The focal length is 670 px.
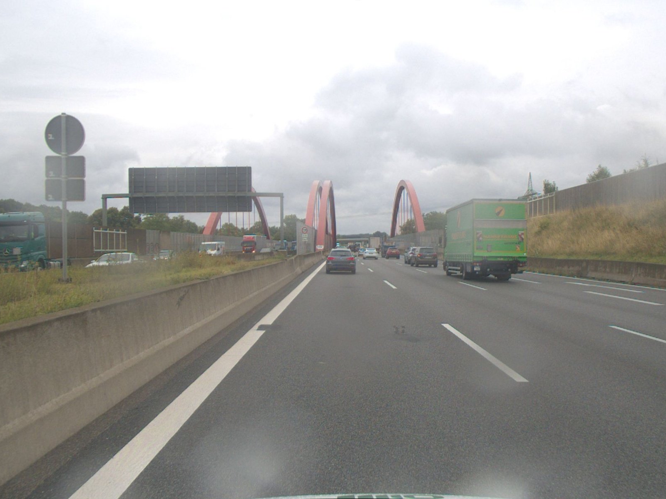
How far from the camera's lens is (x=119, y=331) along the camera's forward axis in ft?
22.7

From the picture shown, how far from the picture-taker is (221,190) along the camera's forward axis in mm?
77523

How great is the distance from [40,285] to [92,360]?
3530 millimetres

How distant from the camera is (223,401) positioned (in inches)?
270

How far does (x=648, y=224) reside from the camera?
41416 millimetres

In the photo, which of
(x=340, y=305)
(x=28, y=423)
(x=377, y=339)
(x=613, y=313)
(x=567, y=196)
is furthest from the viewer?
(x=567, y=196)

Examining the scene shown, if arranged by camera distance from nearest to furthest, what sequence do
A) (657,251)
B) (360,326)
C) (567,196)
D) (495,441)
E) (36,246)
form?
1. (495,441)
2. (360,326)
3. (657,251)
4. (36,246)
5. (567,196)

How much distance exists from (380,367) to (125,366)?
10.7ft

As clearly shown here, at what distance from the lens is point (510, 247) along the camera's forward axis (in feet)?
99.9

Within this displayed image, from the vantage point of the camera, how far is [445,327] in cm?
1285

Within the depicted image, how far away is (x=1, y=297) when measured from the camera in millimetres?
7900

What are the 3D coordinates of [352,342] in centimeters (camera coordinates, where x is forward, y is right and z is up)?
(1103, 32, -145)

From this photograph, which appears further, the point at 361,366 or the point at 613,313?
the point at 613,313

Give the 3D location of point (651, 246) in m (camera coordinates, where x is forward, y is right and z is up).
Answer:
(37.02, 17.79, 0.16)

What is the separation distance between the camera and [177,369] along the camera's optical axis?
28.2ft

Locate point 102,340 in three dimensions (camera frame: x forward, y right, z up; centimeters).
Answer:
(639, -216, -81)

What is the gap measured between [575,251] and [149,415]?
46584 millimetres

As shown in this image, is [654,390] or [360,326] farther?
[360,326]

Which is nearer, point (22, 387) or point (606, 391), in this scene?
point (22, 387)

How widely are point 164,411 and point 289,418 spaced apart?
46.4 inches

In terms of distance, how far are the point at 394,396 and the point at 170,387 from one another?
2.43 m

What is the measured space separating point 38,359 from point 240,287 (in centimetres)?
1013

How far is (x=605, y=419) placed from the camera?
6021 millimetres
